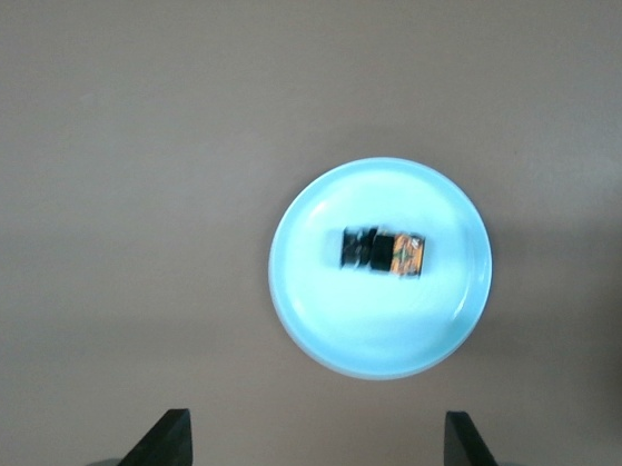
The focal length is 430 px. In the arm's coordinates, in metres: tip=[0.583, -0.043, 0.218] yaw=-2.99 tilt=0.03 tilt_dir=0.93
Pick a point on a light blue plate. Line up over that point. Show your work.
Light blue plate: at (372, 325)
Where the gripper would land: (339, 315)
Error right in the picture ≈ 0.028 m
Error up in the picture ≈ -0.009 m
Picture right, in the arm's axes = (cos(yaw), sin(yaw)) = (cos(-2.99), sin(-2.99)) = (-0.989, -0.151)
Picture up, in the arm's axes = (-sin(yaw), cos(yaw)) = (0.151, -0.989)
Move = error right · picture right + error up · picture up = 0.028 · (-0.989, -0.151) + (-0.009) · (0.151, -0.989) = (-0.029, 0.005) m
New position = tip + move = (0.583, -0.043) + (-0.029, 0.005) = (0.554, -0.038) m
Distance to move = √((-0.029)² + 0.005²) = 0.029 m
Lined up to begin with (within 0.02 m)? 0.029 ≥ 0.02, so no
